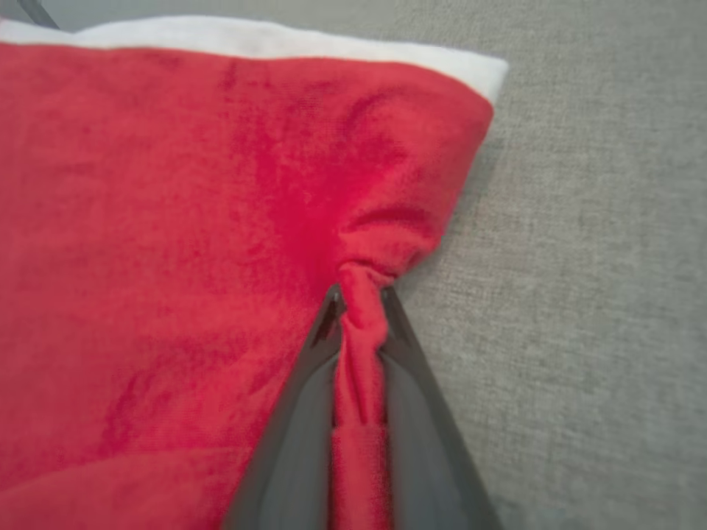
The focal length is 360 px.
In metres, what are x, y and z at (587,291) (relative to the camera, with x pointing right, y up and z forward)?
(0.056, -0.006, 0.088)

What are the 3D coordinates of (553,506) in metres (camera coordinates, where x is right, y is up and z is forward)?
(0.038, -0.047, 0.069)

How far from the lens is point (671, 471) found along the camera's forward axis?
68mm

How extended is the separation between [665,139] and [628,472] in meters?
0.094

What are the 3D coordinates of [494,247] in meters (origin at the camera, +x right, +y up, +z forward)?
(0.038, 0.005, 0.099)

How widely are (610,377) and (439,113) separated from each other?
71 mm

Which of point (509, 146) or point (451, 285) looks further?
point (509, 146)

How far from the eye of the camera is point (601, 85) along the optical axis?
0.404 ft

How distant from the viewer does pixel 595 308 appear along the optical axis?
3.36 inches

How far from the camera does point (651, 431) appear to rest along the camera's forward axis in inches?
2.82

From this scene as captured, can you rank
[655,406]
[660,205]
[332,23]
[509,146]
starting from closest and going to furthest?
[655,406] → [660,205] → [509,146] → [332,23]

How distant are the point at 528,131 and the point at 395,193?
0.206ft

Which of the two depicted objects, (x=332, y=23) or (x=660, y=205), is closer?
(x=660, y=205)

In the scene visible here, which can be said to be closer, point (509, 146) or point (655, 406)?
point (655, 406)

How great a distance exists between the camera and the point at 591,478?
0.070m

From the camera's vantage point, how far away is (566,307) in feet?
0.285

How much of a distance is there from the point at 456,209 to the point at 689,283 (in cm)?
5.8

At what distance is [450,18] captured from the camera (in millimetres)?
169

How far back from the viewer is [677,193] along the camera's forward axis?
9.6cm

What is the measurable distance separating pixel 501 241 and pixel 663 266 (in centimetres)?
3.7

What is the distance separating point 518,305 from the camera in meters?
0.090

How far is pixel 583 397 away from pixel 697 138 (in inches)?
3.45

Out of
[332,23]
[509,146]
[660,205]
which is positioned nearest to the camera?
[660,205]
